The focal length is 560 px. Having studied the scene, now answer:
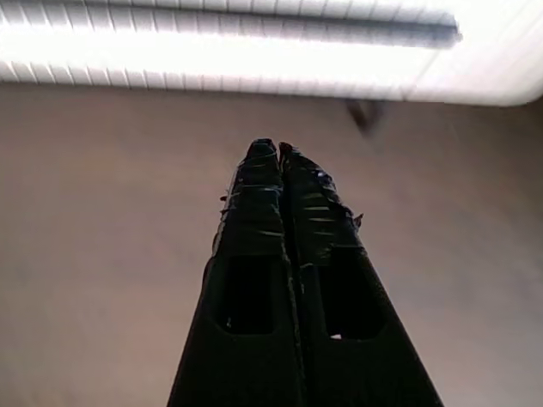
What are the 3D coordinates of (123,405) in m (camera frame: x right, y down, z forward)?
(-0.170, 0.231, 0.625)

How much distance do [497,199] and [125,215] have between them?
48.4 centimetres

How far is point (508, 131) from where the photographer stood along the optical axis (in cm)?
78.6

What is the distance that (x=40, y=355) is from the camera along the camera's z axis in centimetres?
61.9

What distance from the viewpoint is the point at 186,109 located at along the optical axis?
713mm

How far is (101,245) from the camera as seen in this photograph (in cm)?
65.7

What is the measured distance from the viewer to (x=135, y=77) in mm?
615

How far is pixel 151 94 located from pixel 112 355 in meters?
0.331

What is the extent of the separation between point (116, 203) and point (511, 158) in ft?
1.736

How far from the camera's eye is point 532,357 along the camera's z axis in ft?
2.332

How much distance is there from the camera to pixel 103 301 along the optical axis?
649mm

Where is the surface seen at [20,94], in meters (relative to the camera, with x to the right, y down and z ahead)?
(-0.326, -0.142, 0.690)

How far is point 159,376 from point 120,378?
4.5cm

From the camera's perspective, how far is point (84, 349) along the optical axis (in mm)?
634

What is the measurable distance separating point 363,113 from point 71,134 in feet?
1.265

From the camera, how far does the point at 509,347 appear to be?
71.0 cm

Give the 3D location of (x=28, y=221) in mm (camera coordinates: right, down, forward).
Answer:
(-296, 21, 653)

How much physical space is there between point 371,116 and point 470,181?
0.514ft
